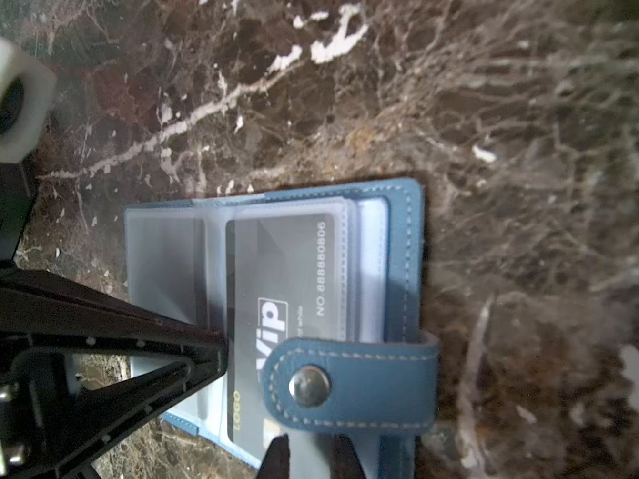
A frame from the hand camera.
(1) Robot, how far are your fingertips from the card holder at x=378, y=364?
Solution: approx. 1.5in
